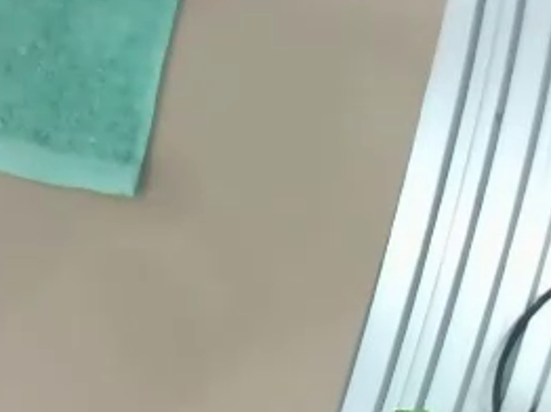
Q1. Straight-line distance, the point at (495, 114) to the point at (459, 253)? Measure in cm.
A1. 10.3 centimetres.

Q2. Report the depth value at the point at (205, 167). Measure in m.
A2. 0.405 metres.

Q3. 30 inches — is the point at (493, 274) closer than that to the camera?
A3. Yes.

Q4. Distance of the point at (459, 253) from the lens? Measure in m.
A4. 0.546 metres.

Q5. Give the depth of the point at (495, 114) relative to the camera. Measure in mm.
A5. 538 millimetres.

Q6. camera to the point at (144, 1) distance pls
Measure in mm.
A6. 396 millimetres.

